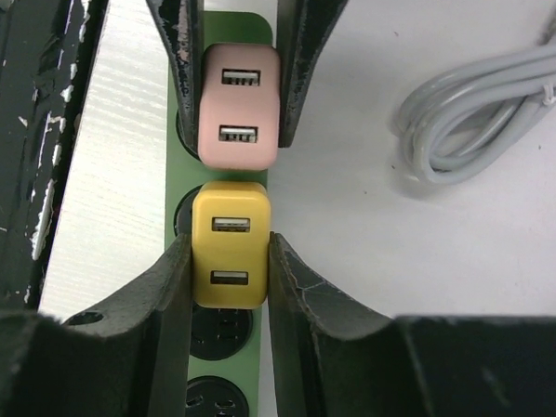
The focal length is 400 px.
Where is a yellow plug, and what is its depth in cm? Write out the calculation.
Pixel: (231, 210)
Edges: (228, 307), (232, 182)
Apparent size = sqrt((232 - 228)^2 + (307 - 182)^2) = 125 px
True size: about 4.2 cm
Distance = focal length * true size / apparent size = 400 * 4.2 / 125 = 13.4 cm
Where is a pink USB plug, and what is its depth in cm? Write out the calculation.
Pixel: (240, 97)
Edges: (237, 169), (242, 43)
Apparent size = sqrt((242 - 237)^2 + (169 - 43)^2) = 126 px
True size: about 3.9 cm
Distance = focal length * true size / apparent size = 400 * 3.9 / 126 = 12.4 cm
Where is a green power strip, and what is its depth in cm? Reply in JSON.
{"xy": [229, 26], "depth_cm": 17.8}
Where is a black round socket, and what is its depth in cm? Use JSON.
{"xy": [215, 397], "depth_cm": 19.1}
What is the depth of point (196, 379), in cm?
18.8
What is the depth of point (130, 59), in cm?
21.5
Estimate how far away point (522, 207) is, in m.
0.222
